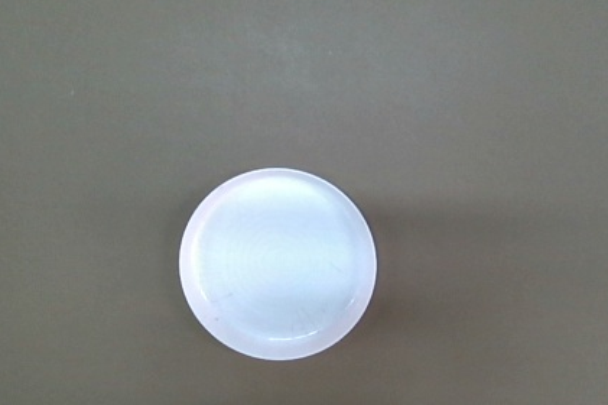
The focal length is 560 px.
Prompt: For my lab report, what is the width of the white plate, in cm?
Response: 18.3

Prompt: Work out how far the white plate is from the camera's viewpoint. (Unit: cm)
Response: 53.6

